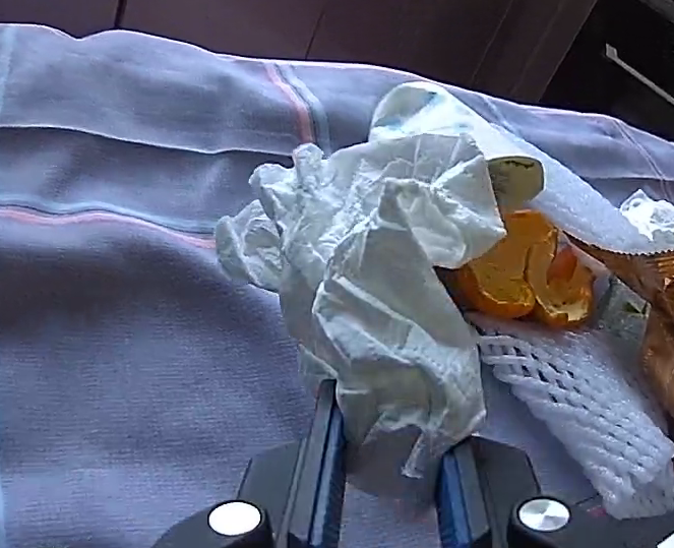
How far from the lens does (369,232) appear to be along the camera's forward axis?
0.359 ft

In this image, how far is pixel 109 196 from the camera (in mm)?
242

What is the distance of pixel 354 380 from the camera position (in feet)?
0.332

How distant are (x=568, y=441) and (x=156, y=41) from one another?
11.63 inches

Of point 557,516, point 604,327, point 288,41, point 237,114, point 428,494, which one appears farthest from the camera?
point 288,41

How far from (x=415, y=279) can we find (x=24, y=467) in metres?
0.128

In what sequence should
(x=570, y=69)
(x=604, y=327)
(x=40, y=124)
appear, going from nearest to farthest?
(x=40, y=124), (x=604, y=327), (x=570, y=69)

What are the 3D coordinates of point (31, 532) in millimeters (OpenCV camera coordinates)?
(-82, 69, 142)

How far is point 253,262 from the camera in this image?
0.131m

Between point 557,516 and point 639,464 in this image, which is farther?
point 639,464

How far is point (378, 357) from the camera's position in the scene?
3.92 inches

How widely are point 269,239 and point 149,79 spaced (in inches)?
8.27

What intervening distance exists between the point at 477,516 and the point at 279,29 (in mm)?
810

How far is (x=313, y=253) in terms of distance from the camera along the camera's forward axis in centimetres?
11.6

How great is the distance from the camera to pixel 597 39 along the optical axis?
1.524 metres

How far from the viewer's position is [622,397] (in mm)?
229

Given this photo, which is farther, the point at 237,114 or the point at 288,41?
the point at 288,41

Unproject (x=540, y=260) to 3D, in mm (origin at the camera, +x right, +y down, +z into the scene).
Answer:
(93, -6, 274)

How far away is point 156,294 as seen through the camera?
0.218m

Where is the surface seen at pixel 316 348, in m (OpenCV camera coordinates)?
(-0.004, 0.013, 0.111)

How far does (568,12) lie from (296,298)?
67.54 inches

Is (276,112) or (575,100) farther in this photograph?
(575,100)

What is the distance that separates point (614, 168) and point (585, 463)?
31.9 centimetres
